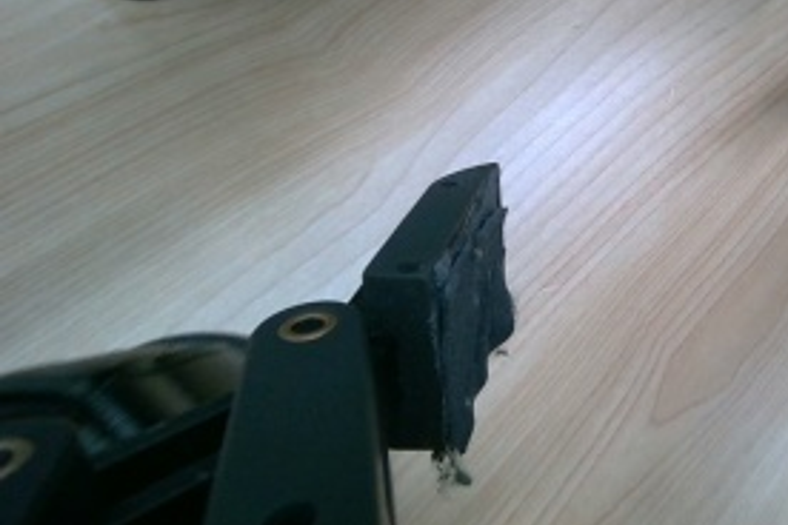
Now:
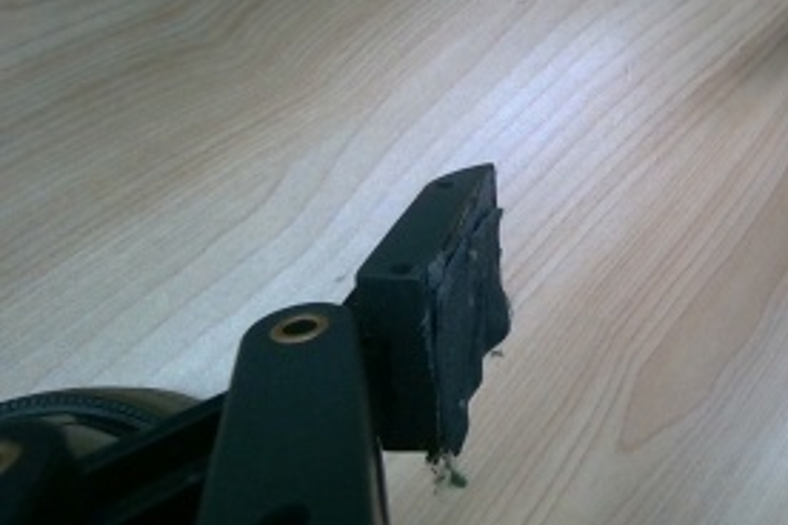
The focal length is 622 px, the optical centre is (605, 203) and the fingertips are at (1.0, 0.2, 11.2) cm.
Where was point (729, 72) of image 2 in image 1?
[761, 96]
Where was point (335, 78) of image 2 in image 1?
[418, 86]
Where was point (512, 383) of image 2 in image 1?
[558, 361]
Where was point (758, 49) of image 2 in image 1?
[787, 77]
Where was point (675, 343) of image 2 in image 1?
[703, 333]
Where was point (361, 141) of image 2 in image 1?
[437, 142]
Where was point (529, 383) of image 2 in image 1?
[574, 361]
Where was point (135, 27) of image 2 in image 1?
[254, 36]
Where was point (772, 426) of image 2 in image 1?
[786, 413]
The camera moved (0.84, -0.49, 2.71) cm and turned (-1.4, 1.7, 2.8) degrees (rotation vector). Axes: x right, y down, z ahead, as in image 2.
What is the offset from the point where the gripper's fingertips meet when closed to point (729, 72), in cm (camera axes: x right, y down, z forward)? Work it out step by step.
Match in image 1: (761, 96)
Lens distortion: small
Corrected for the turn = (761, 96) rotated by (1.4, -1.7, -2.8) degrees = (736, 74)
Shift in x = 736 − 729 = 7 px, too small to triangulate
Depth ≈ 24.5 cm
Right of the camera = (x − centre x) × depth ÷ focal length = (729 − 605) × 24.5 ÷ 622 = 4.9 cm
Down from the camera = (y − centre y) × depth ÷ focal length = (72 − 203) × 24.5 ÷ 622 = -5.2 cm
Offset = (right, down, depth) − fingertips = (4.9, -5.2, 24.5) − (1.0, 0.2, 11.2) = (3.9, -5.4, 13.3) cm
Between the fingers? no
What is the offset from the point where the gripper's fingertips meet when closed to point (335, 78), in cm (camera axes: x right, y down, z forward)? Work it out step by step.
Match in image 1: (418, 86)
Lens distortion: small
Corrected for the turn = (418, 86) rotated by (1.4, -1.7, -2.8) degrees = (391, 79)
Shift in x = 391 − 335 = 56 px
Pixels from centre = 391 − 605 = -214 px
Depth = (focal length × move right − pixels from centre × move ahead) ÷ shift = (622 × 0.84 − (-214) × 2.71) ÷ 56 = (522.48 − (-579.94)) ÷ 56 = 1102.42 ÷ 56 = 19.7 cm
Right of the camera = (x − centre x) × depth ÷ focal length = (335 − 605) × 19.7 ÷ 622 = -8.6 cm
Down from the camera = (y − centre y) × depth ÷ focal length = (78 − 203) × 19.7 ÷ 622 = -4.0 cm
Offset = (right, down, depth) − fingertips = (-8.6, -4.0, 19.7) − (1.0, 0.2, 11.2) = (-9.6, -4.2, 8.5) cm
Between the fingers? no
